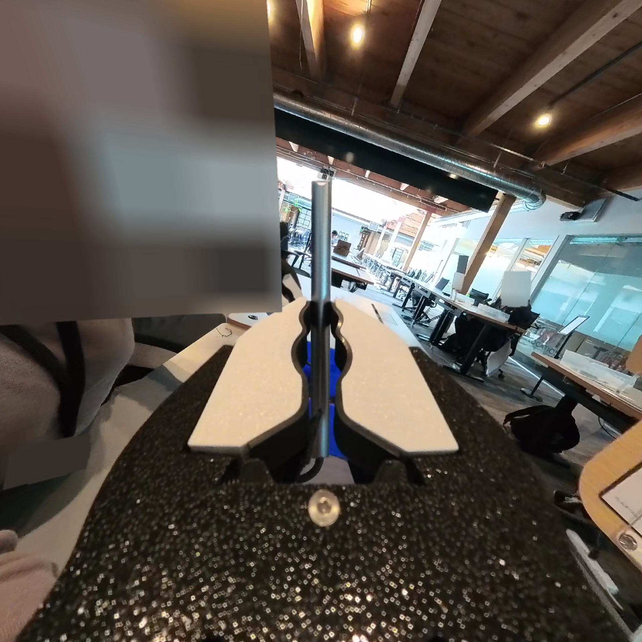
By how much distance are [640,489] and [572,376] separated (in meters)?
1.81

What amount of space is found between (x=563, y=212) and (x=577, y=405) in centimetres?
470.3

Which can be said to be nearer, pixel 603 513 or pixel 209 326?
pixel 603 513

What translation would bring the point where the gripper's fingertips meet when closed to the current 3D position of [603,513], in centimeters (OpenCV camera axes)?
(29.0, 20.7, 13.3)

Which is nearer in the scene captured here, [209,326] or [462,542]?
[462,542]

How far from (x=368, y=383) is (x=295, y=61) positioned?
564.4 centimetres

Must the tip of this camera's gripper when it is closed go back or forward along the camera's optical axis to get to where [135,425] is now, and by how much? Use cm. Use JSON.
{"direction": "forward", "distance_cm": 23.5}

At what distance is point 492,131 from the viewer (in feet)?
13.99

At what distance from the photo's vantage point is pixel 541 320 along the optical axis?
4.82 m

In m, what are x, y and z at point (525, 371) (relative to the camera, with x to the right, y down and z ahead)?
(3.508, 0.873, 4.614)

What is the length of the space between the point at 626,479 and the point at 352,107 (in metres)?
5.55

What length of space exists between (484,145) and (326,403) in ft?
19.31

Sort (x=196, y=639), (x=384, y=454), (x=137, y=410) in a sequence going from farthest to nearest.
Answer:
(x=137, y=410) > (x=384, y=454) > (x=196, y=639)

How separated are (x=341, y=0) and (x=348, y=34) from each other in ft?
1.41

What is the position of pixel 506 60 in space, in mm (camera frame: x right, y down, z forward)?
(2077, -2917, 3018)

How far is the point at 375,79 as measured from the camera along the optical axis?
4056 mm

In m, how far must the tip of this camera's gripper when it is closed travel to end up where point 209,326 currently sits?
0.62

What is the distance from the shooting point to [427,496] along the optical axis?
5.1 cm

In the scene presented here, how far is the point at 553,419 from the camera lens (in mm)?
2016

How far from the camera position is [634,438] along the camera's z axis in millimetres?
291

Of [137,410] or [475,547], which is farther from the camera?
[137,410]

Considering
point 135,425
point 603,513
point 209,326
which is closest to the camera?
point 603,513

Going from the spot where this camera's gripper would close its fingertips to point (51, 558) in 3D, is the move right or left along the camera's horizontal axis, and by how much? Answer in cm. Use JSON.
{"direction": "left", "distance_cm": 23.2}

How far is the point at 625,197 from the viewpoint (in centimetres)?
380.6

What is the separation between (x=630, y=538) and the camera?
242mm

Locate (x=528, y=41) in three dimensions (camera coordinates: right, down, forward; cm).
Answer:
(210.0, -282.7, 272.2)

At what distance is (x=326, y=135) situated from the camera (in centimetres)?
474.9
